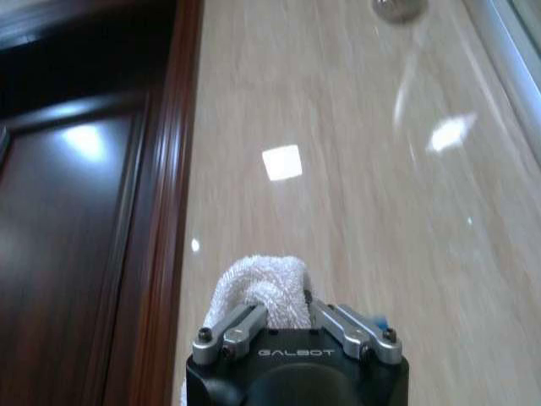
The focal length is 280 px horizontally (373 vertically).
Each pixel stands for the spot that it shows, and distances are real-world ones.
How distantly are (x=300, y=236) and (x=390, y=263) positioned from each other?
4.49 inches

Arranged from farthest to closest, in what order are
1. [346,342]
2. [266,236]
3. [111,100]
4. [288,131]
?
[111,100]
[288,131]
[266,236]
[346,342]

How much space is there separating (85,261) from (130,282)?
12.3 cm

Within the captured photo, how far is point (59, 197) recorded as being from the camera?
0.628m

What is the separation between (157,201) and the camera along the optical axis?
427 millimetres

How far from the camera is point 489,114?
0.372 m

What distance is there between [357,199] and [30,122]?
89.5 centimetres

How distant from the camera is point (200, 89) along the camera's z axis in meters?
0.530

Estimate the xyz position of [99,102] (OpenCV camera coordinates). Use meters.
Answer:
(-0.442, -0.200, 0.698)

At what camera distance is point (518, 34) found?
39.4 cm

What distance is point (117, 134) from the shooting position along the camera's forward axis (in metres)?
0.659

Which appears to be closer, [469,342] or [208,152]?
[469,342]

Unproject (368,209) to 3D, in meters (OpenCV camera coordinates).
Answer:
(0.127, 0.002, 0.363)

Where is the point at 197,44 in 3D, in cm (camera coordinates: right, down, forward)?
(-15.8, -25.7, 57.7)

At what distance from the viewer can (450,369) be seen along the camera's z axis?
0.927 feet

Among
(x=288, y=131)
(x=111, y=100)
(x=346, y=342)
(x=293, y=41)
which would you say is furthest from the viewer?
(x=111, y=100)

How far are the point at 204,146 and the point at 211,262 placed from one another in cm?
16.3

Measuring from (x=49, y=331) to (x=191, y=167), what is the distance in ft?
1.167

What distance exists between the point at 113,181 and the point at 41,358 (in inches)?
10.98

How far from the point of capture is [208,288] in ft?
1.218

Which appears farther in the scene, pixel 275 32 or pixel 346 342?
pixel 275 32

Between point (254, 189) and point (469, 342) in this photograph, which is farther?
point (254, 189)

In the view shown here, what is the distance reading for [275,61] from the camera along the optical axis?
0.512 meters
